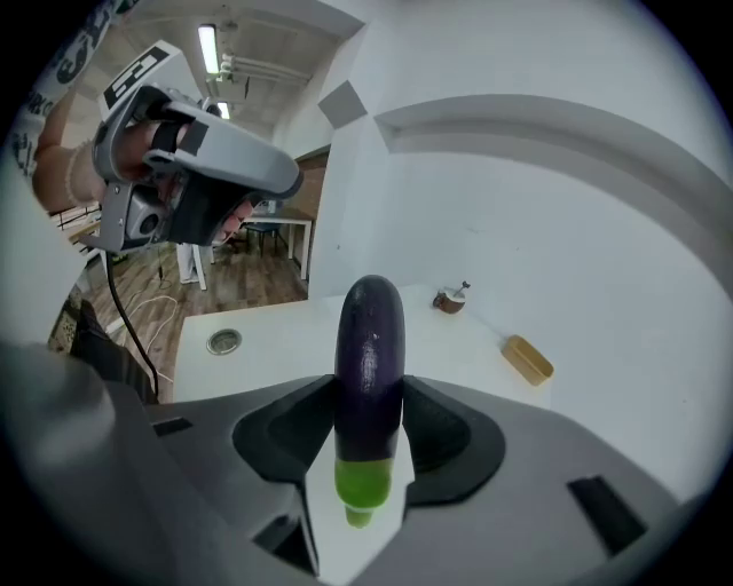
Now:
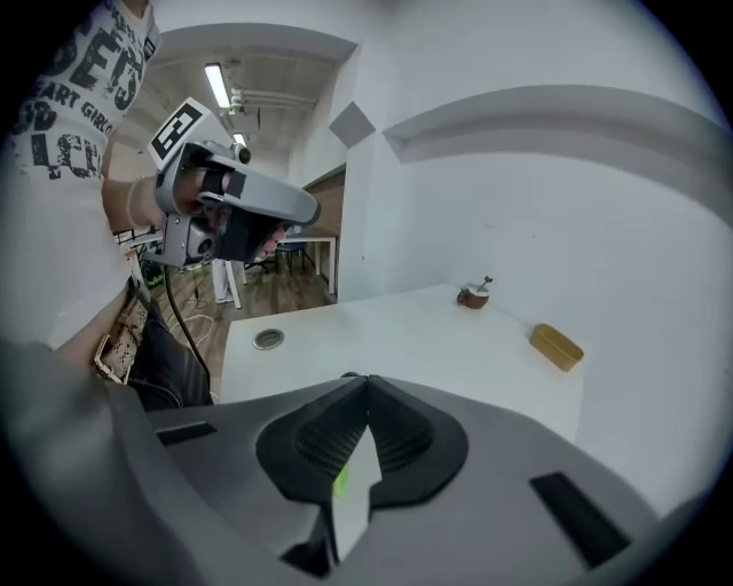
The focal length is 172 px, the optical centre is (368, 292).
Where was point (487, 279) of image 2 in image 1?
[464, 285]
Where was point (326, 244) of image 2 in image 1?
[301, 227]
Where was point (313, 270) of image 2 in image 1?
[285, 253]
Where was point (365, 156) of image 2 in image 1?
[353, 139]
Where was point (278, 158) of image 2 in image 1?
[261, 131]
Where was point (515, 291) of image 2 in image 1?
[492, 299]
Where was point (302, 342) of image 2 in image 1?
[263, 347]
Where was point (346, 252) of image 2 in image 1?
[320, 239]
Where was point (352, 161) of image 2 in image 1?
[337, 143]
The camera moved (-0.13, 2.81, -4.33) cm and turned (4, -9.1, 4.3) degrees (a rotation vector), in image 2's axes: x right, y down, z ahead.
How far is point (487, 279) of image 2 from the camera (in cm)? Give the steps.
Same point in image 1: (464, 285)
Lens distortion: too large to triangulate
Depth ≈ 56.7 cm
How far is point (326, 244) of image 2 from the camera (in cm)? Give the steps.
Same point in image 1: (301, 227)
Lens distortion: small
Corrected for the turn = (301, 227) rotated by (-4, 9.1, -4.3) degrees = (328, 247)
Disparity in y = 247 − 244 = 3 px, too small to triangulate
Depth ≈ 245.3 cm
